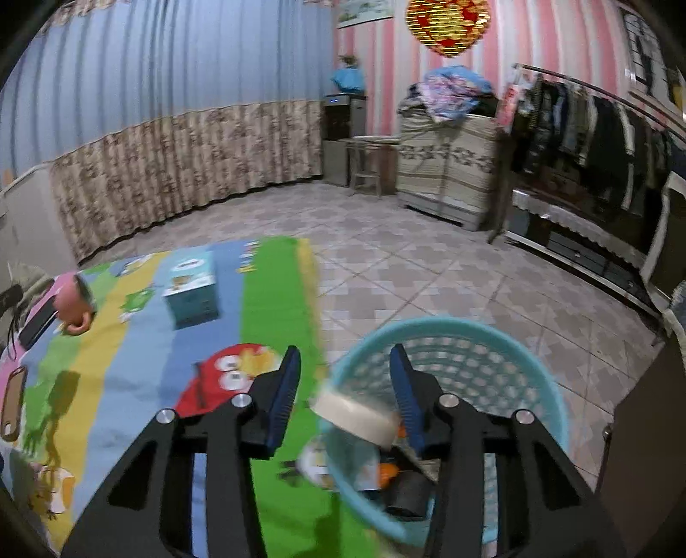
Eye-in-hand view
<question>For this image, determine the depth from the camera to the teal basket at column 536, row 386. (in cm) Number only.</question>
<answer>22.2</answer>
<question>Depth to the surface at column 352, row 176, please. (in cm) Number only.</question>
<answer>256.6</answer>
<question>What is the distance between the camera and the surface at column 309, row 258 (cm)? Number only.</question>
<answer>50.0</answer>
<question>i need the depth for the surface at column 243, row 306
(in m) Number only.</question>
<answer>0.338</answer>
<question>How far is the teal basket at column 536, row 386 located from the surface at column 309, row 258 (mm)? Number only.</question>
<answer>429</answer>
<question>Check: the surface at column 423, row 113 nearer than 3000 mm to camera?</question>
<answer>Yep.</answer>
